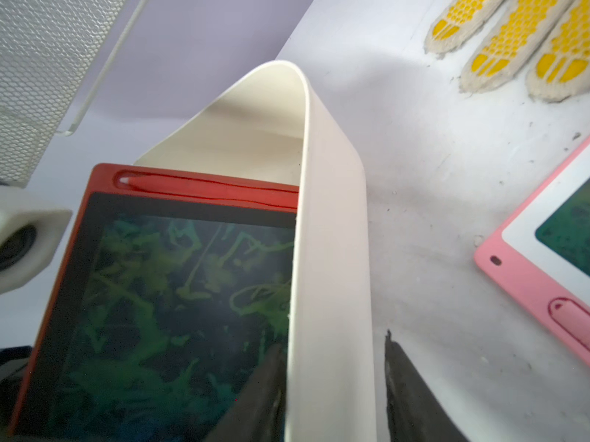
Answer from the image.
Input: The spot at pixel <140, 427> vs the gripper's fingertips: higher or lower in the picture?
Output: lower
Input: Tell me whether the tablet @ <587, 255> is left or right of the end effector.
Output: right
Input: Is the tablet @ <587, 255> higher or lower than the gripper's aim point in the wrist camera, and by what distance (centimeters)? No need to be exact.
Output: up 3
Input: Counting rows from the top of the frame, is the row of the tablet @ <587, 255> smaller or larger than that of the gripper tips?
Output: smaller
